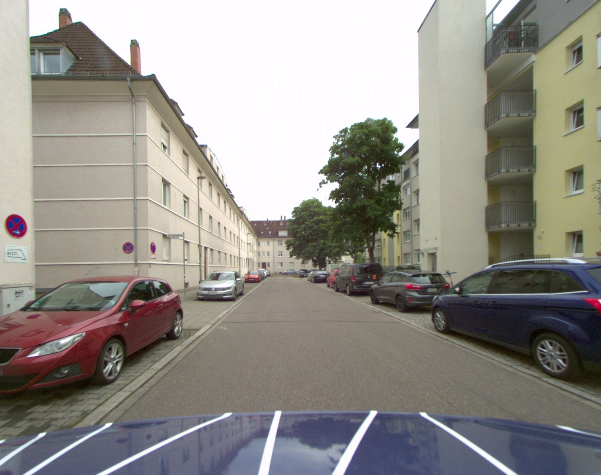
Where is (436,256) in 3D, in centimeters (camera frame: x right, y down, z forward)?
(777, 115, 1702)

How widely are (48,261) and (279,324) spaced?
11969 mm

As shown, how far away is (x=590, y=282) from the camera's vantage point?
395 centimetres

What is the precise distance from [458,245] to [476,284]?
11355 mm

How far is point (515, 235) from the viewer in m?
17.3

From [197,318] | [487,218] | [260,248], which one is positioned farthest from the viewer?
[260,248]

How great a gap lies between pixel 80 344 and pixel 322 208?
201 feet

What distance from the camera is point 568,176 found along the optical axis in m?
14.1

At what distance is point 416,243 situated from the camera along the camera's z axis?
90.7 ft

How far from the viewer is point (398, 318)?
9.69m

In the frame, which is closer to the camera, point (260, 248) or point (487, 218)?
point (487, 218)

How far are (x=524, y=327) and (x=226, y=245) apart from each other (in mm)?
30379

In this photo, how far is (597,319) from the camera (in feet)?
12.1

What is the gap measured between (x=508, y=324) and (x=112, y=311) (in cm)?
628

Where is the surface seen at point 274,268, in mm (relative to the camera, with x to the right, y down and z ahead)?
(-7468, 8783, 77617)

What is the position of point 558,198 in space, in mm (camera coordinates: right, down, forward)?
(11766, -1669, 14303)

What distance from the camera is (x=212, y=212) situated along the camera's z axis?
85.4 ft

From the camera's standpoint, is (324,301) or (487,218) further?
(487,218)

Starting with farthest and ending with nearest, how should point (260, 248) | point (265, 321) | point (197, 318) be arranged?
point (260, 248)
point (197, 318)
point (265, 321)

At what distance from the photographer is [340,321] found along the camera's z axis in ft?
28.9

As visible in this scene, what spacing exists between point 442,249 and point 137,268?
1569 centimetres

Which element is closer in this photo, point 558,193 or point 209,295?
point 209,295

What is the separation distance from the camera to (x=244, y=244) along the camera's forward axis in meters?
48.4
